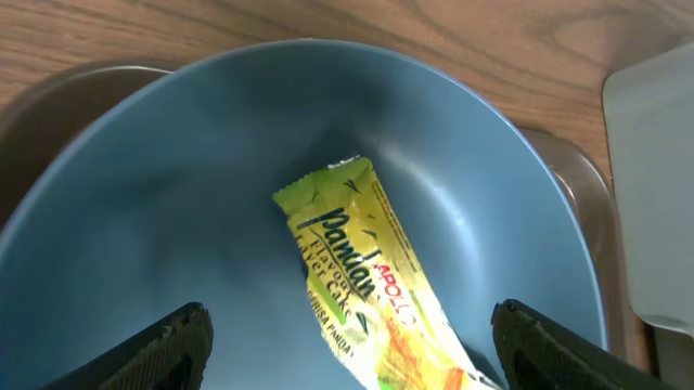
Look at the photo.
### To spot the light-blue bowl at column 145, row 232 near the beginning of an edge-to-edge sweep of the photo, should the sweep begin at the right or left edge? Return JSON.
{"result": "left"}

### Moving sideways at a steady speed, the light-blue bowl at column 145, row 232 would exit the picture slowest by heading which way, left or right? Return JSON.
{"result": "right"}

